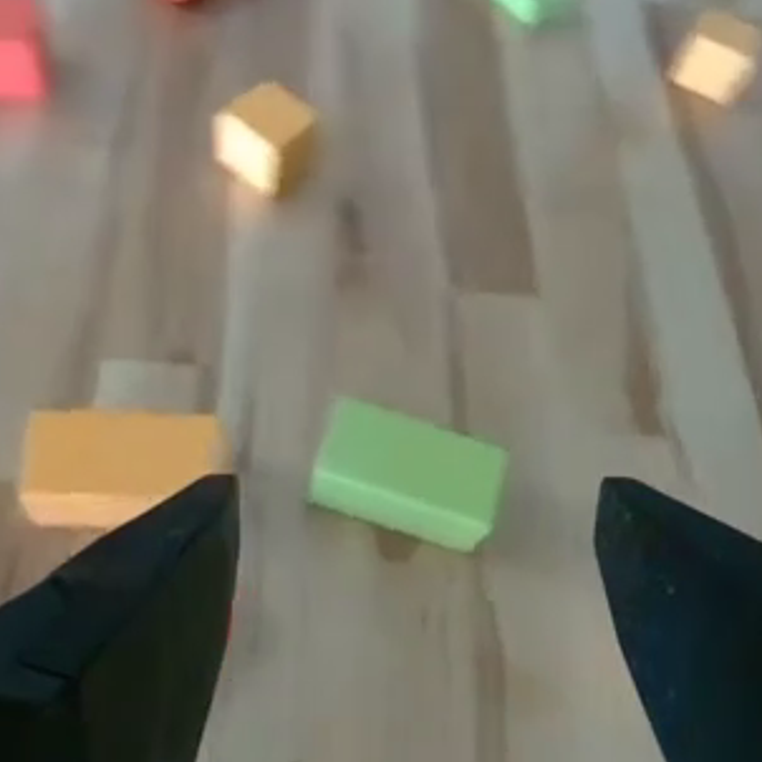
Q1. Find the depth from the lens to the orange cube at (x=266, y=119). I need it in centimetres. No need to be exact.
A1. roughly 34 cm

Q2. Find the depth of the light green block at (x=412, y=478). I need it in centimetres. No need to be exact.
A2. roughly 27 cm

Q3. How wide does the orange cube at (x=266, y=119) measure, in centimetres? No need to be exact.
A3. roughly 4 cm

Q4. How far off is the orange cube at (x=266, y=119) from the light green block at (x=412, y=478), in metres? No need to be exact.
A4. roughly 0.16 m

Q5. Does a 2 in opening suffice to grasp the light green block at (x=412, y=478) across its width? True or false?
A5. true

